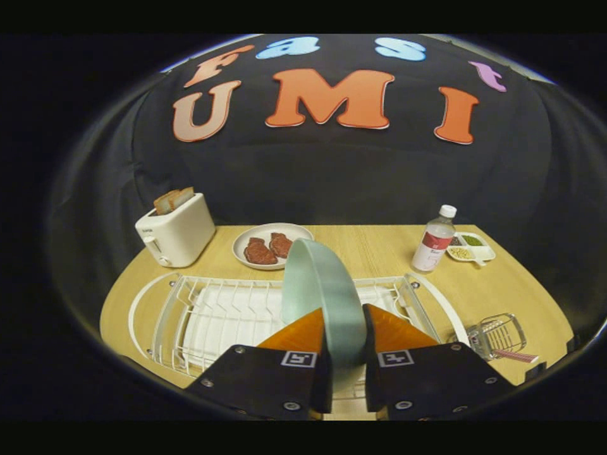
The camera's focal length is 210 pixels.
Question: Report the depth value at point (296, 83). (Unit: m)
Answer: 0.431

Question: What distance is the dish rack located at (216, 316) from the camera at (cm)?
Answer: 31.2

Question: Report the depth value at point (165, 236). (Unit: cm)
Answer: 38.2

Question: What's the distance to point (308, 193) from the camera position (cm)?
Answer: 60.8

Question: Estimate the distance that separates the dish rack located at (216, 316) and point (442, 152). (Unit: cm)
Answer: 73.0

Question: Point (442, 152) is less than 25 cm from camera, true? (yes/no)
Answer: no

